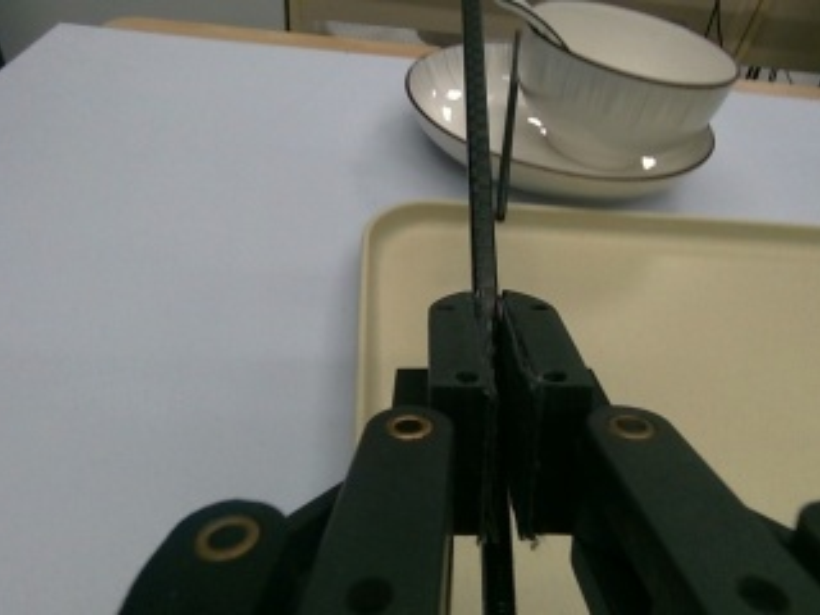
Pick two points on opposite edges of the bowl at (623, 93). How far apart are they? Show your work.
Actual span ≈ 10.1 cm
Opposite edges: (518, 57), (708, 120)
Span in pixels = √((708 − 518)² + (120 − 57)²) = 200 px
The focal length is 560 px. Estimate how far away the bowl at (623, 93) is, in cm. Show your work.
Depth = focal length × actual span / span in pixels = 560 × 10.1 / 200 = 28.3 cm
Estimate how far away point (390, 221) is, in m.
0.253
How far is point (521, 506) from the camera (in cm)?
8.3
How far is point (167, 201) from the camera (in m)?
0.259
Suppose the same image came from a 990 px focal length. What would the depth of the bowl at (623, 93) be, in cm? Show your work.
Depth = focal length × actual span / span in pixels = 990 × 10.1 / 200 = 50.0 cm
